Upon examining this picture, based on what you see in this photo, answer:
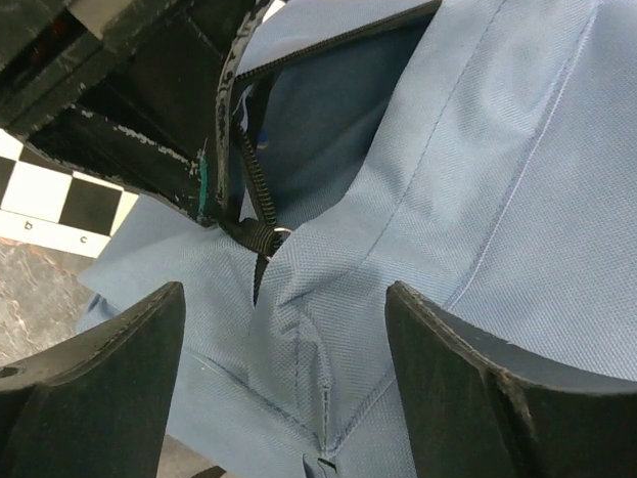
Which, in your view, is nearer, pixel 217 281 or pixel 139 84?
pixel 139 84

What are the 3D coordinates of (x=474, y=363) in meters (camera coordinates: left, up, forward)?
(-0.028, -0.022, 0.081)

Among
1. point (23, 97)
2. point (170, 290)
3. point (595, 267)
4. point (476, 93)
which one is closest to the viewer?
point (23, 97)

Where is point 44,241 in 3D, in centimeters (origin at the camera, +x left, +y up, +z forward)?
(19.8, -0.2, 30.6)

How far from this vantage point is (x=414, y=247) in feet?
0.614

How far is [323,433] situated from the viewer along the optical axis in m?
0.178

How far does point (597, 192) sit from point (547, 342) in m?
0.061

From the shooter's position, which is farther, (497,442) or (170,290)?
(170,290)

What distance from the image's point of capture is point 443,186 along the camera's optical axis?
193 mm

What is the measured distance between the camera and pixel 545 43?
191 mm

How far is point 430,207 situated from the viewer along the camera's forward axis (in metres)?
0.193

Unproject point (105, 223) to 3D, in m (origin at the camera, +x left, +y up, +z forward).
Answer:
(0.162, 0.012, 0.326)

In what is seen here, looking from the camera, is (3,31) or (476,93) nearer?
(3,31)

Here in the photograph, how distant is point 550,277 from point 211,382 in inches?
5.64

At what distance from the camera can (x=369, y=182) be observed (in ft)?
0.654

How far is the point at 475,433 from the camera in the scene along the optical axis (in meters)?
0.079

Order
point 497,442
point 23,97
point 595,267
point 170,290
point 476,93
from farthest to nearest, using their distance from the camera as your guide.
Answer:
point 476,93
point 595,267
point 170,290
point 23,97
point 497,442

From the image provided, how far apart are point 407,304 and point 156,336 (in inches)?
2.64

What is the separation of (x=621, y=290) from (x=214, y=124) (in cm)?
15.5

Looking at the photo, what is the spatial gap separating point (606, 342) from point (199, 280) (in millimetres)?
157

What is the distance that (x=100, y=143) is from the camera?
0.134 meters

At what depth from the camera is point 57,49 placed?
96 mm

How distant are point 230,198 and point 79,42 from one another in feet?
0.254
